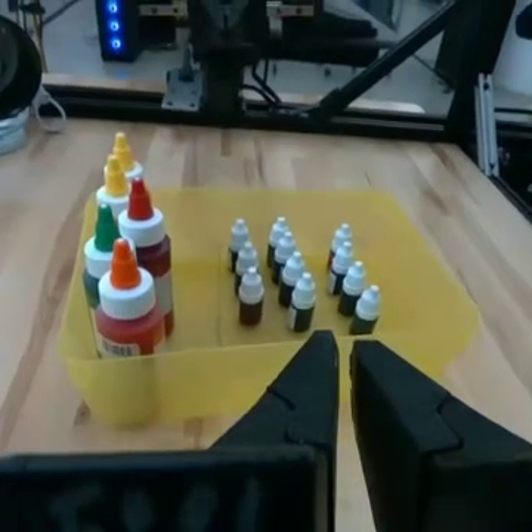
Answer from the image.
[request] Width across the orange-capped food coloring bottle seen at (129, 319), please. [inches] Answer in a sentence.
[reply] The orange-capped food coloring bottle seen at (129, 319) has a width of 1.0 inches.
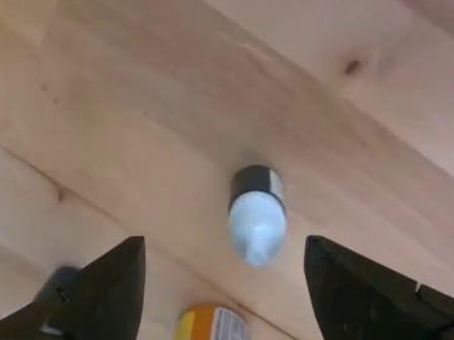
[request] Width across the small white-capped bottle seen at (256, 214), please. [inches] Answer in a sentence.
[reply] The small white-capped bottle seen at (256, 214) has a width of 0.7 inches.
